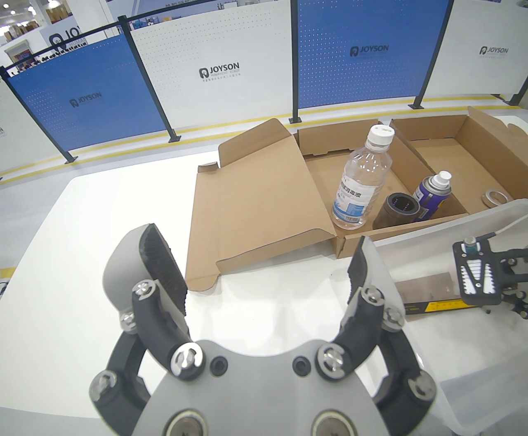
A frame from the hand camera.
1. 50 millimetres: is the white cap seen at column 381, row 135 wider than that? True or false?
False.
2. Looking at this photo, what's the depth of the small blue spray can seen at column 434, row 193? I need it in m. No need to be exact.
Approx. 0.29 metres.
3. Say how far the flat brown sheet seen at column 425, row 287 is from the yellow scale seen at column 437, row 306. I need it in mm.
Approx. 31 millimetres.
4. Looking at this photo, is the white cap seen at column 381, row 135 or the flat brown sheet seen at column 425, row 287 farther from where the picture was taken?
The flat brown sheet.
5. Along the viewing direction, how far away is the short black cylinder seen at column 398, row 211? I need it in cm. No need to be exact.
Approx. 30 centimetres.
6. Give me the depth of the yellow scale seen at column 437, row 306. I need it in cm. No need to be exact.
Approx. 27 centimetres.
